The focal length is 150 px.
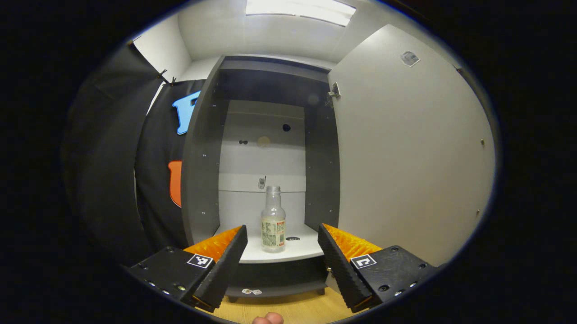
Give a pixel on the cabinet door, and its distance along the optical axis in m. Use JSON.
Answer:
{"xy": [406, 171], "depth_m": 0.161}

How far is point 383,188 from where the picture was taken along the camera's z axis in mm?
202

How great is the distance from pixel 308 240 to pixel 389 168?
1.074 ft

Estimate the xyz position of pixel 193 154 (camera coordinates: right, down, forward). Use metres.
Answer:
(-0.187, -0.018, 0.246)

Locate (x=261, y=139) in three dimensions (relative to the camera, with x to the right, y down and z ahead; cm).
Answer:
(-10.0, -10.4, 55.7)

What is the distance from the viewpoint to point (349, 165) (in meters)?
0.301

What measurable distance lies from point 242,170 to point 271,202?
9.64 inches

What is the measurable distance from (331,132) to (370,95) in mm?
171

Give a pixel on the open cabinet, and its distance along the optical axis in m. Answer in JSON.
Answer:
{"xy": [203, 171], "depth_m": 0.310}

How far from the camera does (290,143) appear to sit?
1.914 feet

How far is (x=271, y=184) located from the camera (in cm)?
53.3

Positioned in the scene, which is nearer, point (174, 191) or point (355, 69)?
point (355, 69)

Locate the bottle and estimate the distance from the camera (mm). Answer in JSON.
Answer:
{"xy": [273, 222], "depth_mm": 300}

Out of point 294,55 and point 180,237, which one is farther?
point 294,55

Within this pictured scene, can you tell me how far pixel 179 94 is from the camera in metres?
0.672

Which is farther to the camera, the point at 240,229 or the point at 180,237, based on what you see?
the point at 180,237

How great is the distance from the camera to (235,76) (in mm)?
348

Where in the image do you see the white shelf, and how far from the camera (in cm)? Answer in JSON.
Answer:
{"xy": [297, 249], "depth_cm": 30.9}

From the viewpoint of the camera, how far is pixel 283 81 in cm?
38.9

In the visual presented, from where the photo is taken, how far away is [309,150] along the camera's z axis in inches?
21.32

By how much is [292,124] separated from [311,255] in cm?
54.8
